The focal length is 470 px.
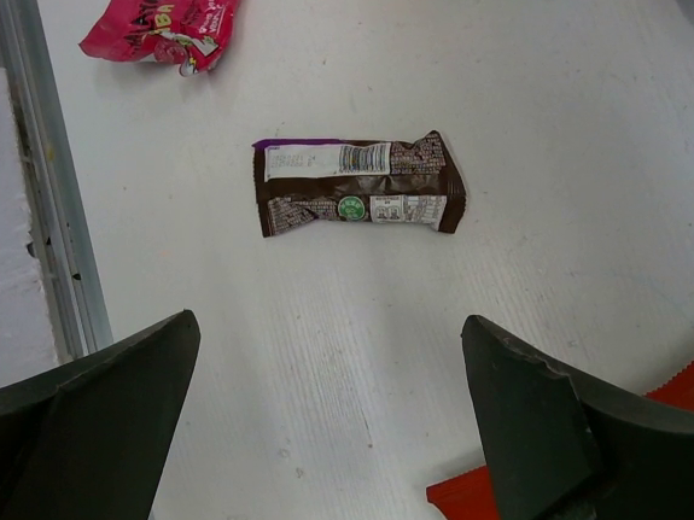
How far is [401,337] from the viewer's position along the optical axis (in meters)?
0.29

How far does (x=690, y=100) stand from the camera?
0.27 metres

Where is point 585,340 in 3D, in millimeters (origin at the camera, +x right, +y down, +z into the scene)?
(136, 46, 265)

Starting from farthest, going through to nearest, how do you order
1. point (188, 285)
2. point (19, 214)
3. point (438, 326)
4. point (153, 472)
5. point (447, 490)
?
point (19, 214), point (188, 285), point (438, 326), point (447, 490), point (153, 472)

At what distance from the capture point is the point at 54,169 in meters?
0.36

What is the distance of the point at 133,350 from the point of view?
108mm

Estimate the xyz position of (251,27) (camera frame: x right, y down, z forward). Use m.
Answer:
(-0.067, -0.163, 0.334)

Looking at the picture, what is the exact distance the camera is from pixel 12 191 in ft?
1.18

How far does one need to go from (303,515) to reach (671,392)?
0.21 metres

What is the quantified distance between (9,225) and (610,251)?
41.5 cm

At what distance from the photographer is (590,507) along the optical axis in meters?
0.07

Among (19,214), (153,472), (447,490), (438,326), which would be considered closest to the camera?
(153,472)

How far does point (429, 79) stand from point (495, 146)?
61mm

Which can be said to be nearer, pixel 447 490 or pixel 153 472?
pixel 153 472

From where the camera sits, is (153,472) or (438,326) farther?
(438,326)

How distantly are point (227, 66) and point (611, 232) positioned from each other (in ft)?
0.89

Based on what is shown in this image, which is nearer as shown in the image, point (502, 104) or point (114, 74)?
point (502, 104)

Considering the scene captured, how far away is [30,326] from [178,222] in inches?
5.29

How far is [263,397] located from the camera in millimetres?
300

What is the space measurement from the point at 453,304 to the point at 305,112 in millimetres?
158

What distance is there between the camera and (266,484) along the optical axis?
29.3 centimetres

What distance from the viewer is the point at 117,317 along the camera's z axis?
32.9cm

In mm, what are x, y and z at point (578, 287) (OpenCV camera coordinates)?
(133, 16, 269)
